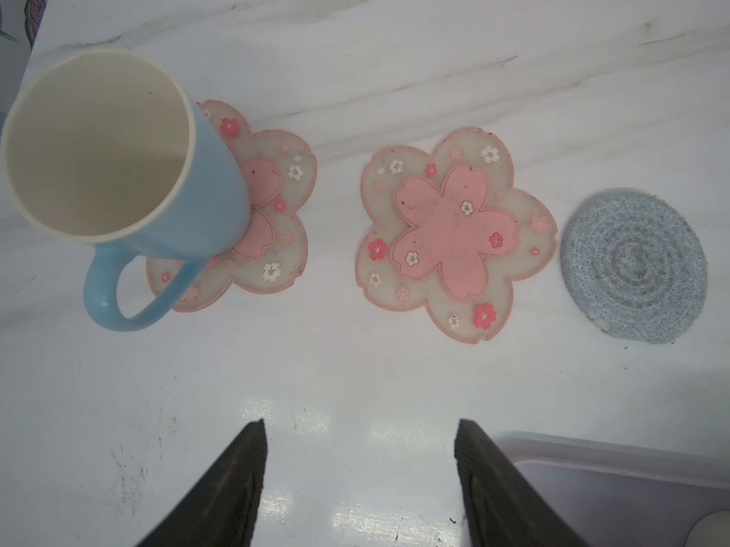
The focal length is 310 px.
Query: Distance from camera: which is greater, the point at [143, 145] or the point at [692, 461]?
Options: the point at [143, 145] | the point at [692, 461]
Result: the point at [692, 461]
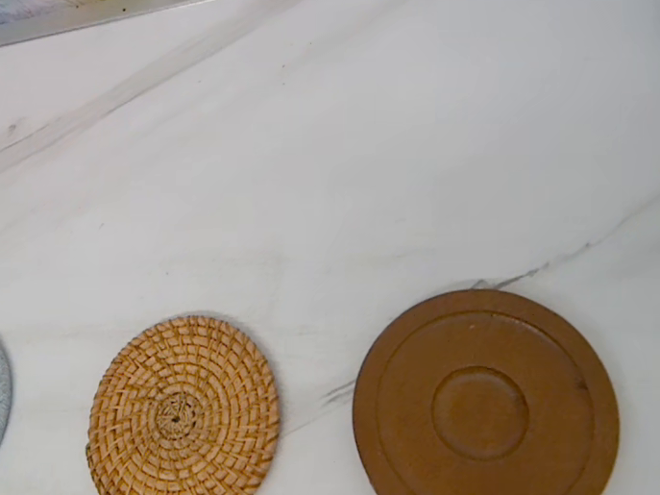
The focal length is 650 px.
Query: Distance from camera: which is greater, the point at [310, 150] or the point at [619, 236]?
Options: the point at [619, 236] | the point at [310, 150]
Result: the point at [310, 150]
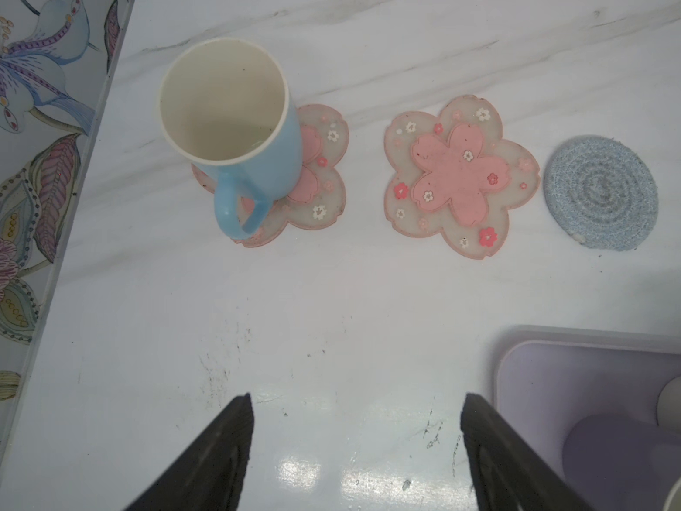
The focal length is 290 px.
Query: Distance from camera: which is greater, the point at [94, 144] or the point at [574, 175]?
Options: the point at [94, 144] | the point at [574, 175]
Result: the point at [94, 144]
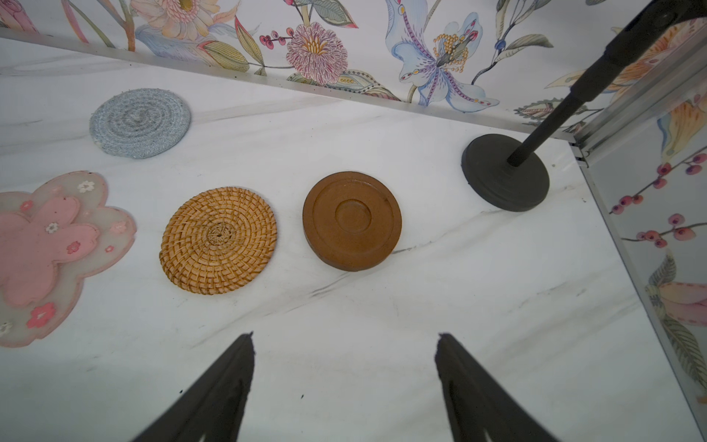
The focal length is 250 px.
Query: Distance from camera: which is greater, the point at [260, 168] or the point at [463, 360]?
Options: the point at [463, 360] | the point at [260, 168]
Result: the point at [260, 168]
